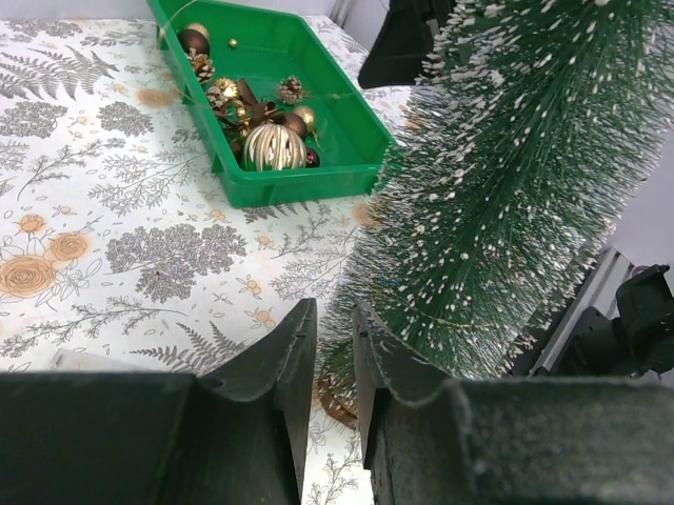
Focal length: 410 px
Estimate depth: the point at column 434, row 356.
It's about 8.3 in away.
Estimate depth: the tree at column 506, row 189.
It's about 6.0 in away.
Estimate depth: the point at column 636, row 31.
It's about 4.9 in away.
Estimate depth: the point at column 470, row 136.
It's about 5.6 in away.
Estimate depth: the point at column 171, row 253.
It's about 15.6 in away.
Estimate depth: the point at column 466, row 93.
It's about 5.3 in away.
